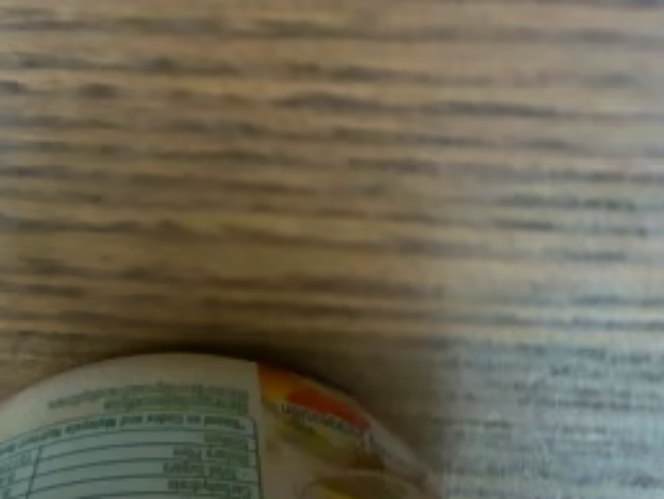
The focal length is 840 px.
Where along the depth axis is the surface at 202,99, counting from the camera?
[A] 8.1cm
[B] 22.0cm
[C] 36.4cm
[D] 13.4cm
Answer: A
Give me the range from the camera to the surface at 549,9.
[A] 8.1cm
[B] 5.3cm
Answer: A
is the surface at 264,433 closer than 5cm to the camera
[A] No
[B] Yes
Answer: A
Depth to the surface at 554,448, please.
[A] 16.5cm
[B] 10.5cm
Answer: B
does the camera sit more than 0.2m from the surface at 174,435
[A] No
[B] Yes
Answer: A
